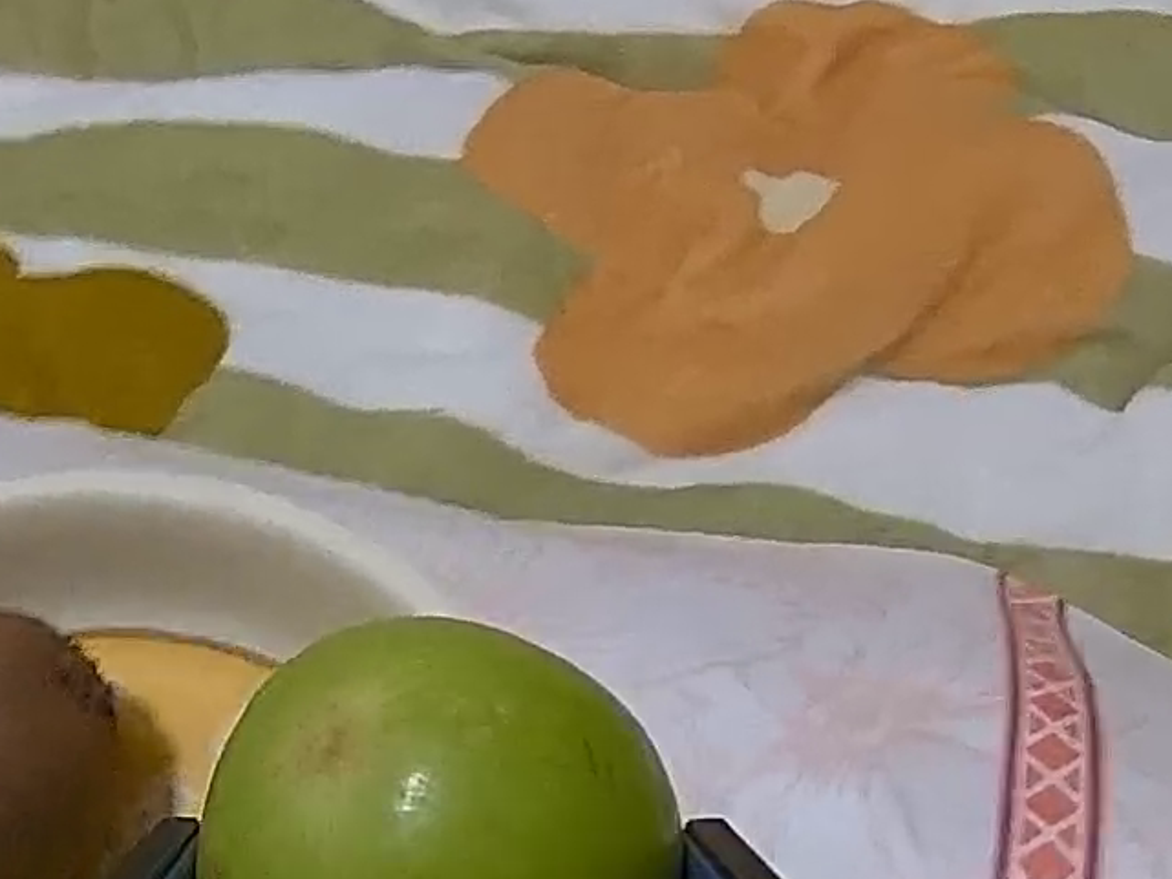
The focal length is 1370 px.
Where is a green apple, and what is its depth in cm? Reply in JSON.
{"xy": [441, 856], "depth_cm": 11.3}
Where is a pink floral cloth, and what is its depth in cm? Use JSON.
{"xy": [779, 682], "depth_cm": 23.3}
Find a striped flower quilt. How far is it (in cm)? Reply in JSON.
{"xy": [596, 6], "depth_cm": 61.8}
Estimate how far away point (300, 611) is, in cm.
23.0
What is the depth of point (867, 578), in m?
0.264
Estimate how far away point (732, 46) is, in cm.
59.1
